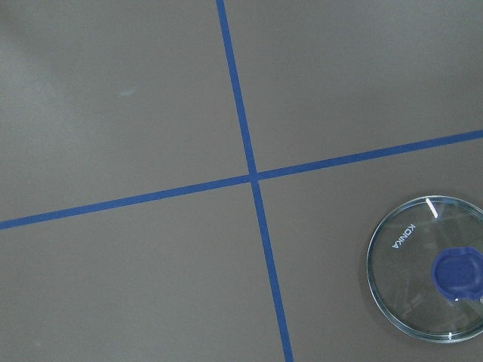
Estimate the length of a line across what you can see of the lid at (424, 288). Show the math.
True size: about 17.2 cm
Endpoints: (424, 197), (424, 339)
Apparent size = 339 - 197 = 142 px
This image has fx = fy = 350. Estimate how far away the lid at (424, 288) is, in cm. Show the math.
Distance = focal length * true size / apparent size = 350 * 17.2 / 142 = 42.4 cm
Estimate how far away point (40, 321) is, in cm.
45.1
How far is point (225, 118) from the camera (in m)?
0.46
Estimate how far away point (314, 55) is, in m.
0.47
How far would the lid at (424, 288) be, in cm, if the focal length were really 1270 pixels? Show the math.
Distance = focal length * true size / apparent size = 1270 * 17.2 / 142 = 153.8 cm
